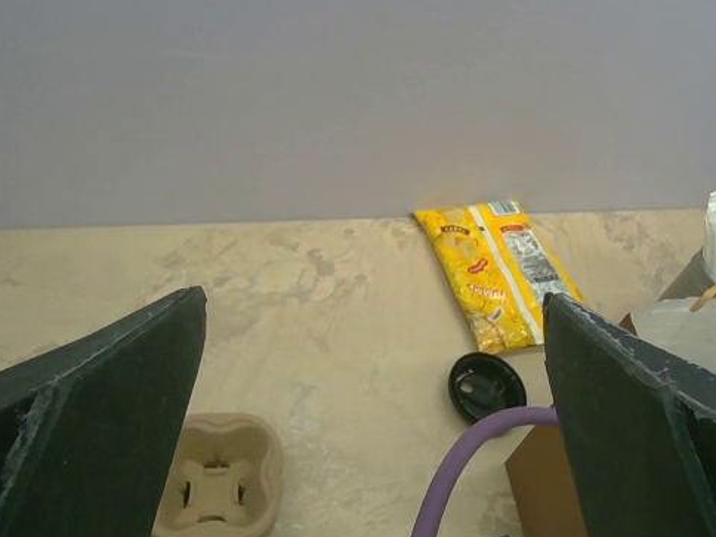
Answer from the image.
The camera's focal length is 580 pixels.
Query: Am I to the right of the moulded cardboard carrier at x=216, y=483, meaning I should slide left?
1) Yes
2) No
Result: 1) Yes
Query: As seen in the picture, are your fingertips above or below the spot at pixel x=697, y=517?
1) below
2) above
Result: 2) above
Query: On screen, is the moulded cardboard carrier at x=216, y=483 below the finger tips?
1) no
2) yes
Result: 2) yes
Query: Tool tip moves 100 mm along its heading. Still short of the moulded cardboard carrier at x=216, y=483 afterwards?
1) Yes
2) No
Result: 2) No
